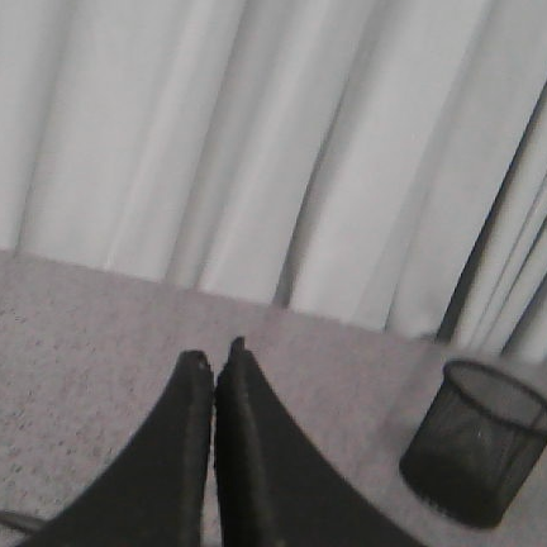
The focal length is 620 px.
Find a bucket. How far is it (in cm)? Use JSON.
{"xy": [480, 442], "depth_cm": 45.2}
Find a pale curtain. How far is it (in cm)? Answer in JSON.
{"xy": [194, 117], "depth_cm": 59.8}
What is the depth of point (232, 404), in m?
0.093
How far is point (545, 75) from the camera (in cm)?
71.1
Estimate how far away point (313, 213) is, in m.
0.709
